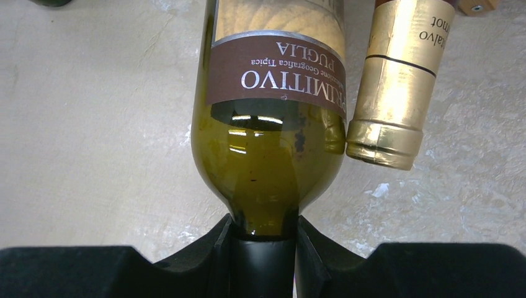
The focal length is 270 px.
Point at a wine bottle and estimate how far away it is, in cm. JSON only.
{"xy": [269, 118], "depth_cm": 10.1}
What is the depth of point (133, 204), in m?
0.277
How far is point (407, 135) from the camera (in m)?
0.104
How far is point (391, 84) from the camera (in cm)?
10.6
